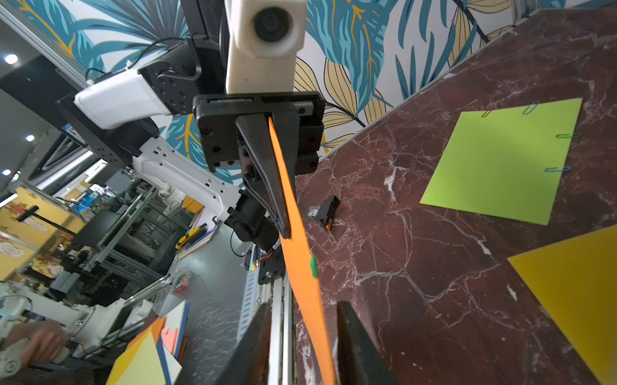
which way from the blue paperclip at pixel (551,170) are the jaws in the image, right or left?

left

If the camera stays put, does the lime green document at pixel (491,178) need to go right or left to end up horizontally centred?

left

